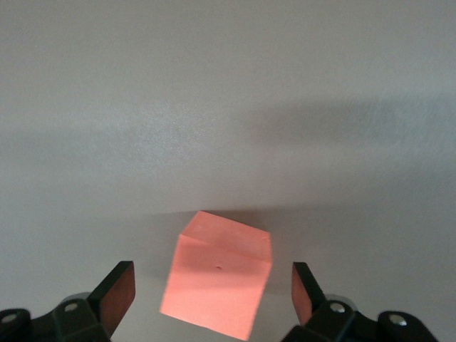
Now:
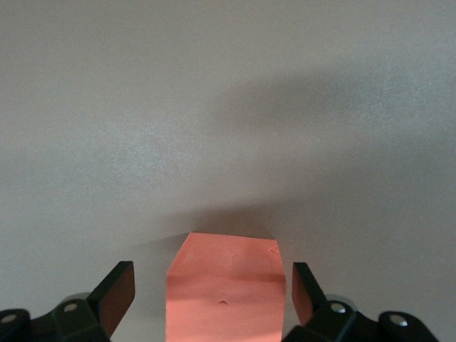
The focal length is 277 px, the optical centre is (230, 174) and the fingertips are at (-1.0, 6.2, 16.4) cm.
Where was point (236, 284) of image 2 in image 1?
[232, 256]
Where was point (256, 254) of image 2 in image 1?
[251, 238]
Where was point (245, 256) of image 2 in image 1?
[242, 238]
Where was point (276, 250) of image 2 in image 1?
[268, 239]
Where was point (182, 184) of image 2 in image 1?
[194, 169]
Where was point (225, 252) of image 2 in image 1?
[226, 232]
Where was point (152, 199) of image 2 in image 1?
[166, 178]
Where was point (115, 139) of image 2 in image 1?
[144, 123]
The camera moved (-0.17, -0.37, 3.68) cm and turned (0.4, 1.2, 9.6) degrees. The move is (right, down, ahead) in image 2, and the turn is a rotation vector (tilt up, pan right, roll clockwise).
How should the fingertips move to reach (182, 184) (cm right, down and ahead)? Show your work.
In image 1: (194, 169)
Lens distortion: small
Corrected for the turn = (194, 169) rotated by (-0.4, -1.2, -9.6) degrees = (188, 177)
Parallax in y = 177 - 184 = -7 px, too small to triangulate
Depth: about 19.4 cm
Right of the camera = (x - centre x) * depth / focal length = (182 - 230) * 19.4 / 277 = -3.4 cm
Down from the camera = (y - centre y) * depth / focal length = (184 - 174) * 19.4 / 277 = 0.7 cm
Offset = (right, down, depth) - fingertips = (-3.4, 0.7, 19.4) - (-1.0, 6.2, 16.4) = (-2.4, -5.5, 3.0) cm
Is that point where the fingertips would close? no
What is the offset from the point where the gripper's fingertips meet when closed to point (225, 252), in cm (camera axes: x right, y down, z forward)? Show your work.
In image 1: (226, 232)
Lens distortion: small
Corrected for the turn = (226, 232) rotated by (-0.4, -1.2, -9.6) degrees = (230, 234)
Parallax in y = 234 - 252 = -18 px
Pixels from centre = 234 - 174 = 60 px
Depth = (focal length * move down - pixels from centre * move ahead) / parallax = (277 * (-0.37) - 60 * 3.68) / (-18) = (-102.49 - 220.8) / (-18) = -323.29 / (-18) = 18.0 cm
Right of the camera = (x - centre x) * depth / focal length = (225 - 230) * 18.0 / 277 = -0.3 cm
Down from the camera = (y - centre y) * depth / focal length = (252 - 174) * 18.0 / 277 = 5.1 cm
Offset = (right, down, depth) - fingertips = (-0.3, 5.1, 18.0) - (-1.0, 6.2, 16.4) = (0.7, -1.1, 1.6) cm
Is that point where the fingertips would close? no
